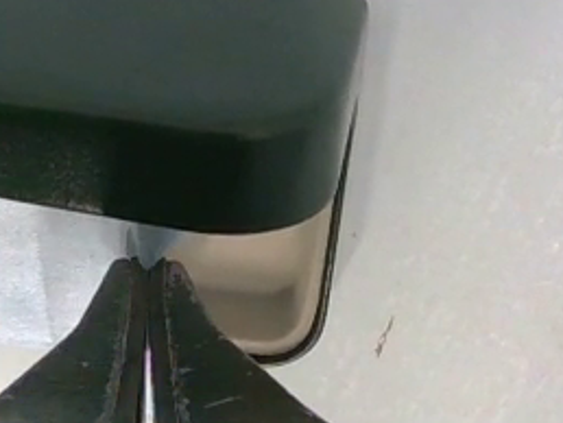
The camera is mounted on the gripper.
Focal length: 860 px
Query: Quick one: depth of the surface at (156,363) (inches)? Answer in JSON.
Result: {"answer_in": 3.9}
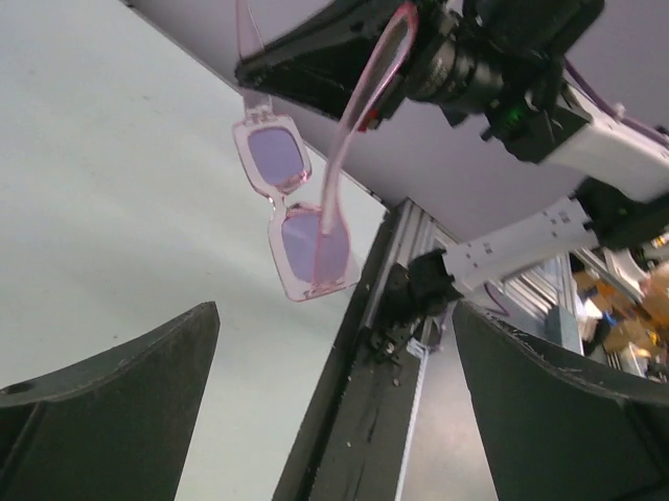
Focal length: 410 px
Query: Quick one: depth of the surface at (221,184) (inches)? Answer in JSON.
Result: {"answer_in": 26.1}
